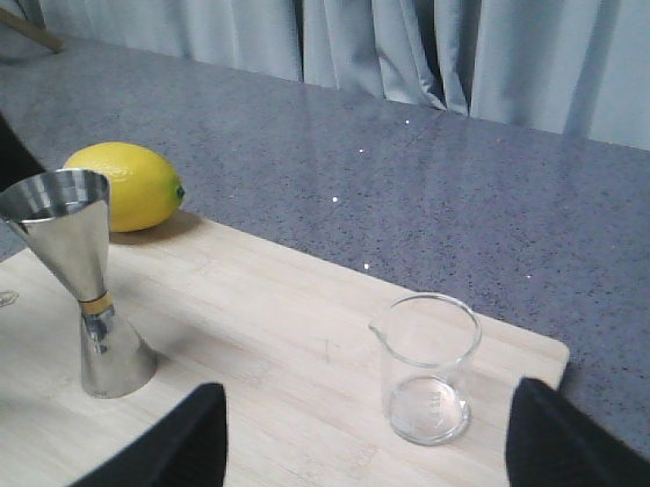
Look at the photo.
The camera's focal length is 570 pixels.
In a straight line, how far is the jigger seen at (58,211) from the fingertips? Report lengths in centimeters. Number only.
21.8
